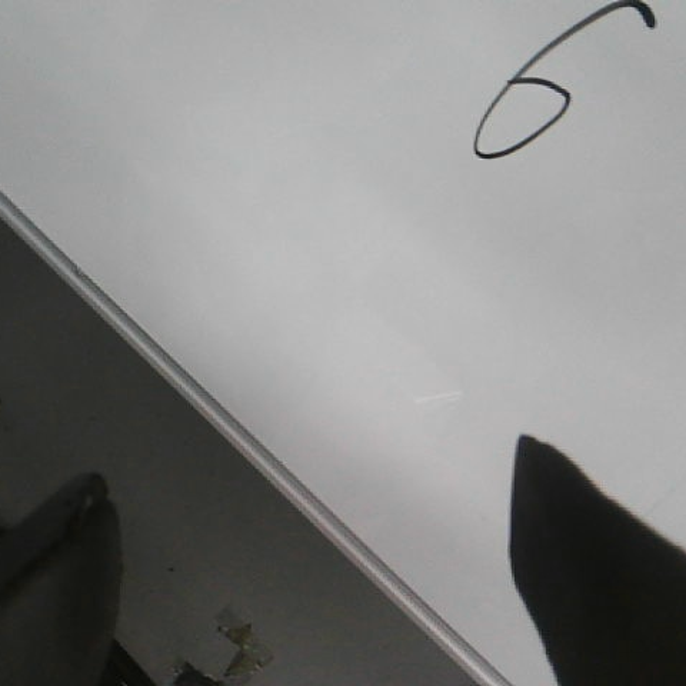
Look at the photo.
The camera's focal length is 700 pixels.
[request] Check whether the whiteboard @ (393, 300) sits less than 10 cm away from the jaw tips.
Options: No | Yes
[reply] No
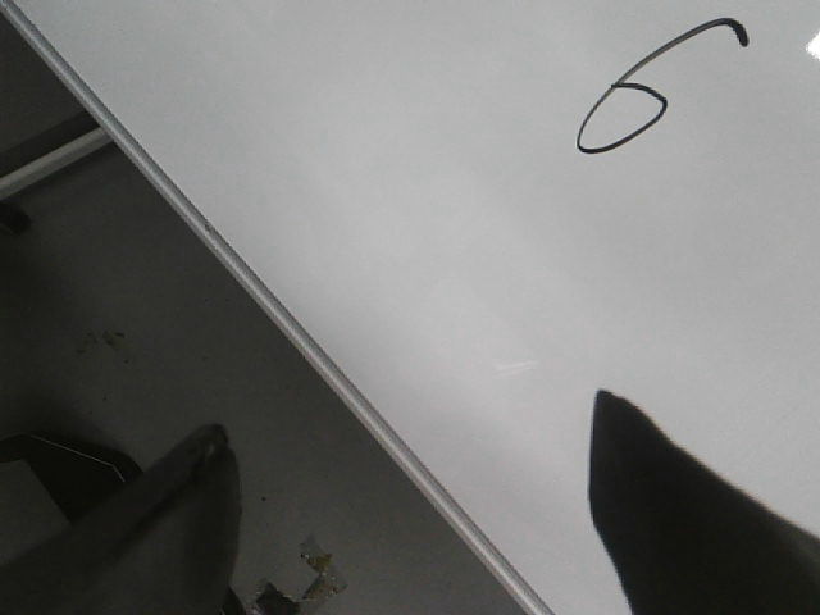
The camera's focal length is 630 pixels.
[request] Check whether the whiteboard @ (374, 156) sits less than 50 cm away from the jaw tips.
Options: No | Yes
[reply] Yes
